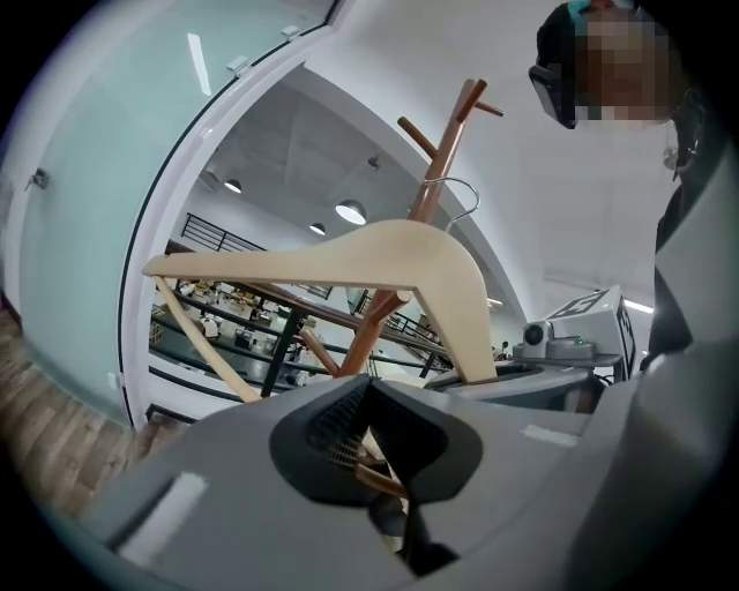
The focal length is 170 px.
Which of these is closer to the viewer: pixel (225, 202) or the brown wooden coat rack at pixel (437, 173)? the brown wooden coat rack at pixel (437, 173)
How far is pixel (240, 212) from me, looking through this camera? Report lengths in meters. approximately 5.334m
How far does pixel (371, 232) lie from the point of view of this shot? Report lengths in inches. approximately 4.0in
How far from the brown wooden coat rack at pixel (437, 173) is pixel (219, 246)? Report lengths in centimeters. approximately 797.8cm
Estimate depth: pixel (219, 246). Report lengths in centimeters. approximately 539.3cm
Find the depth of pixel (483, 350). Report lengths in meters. approximately 0.089m
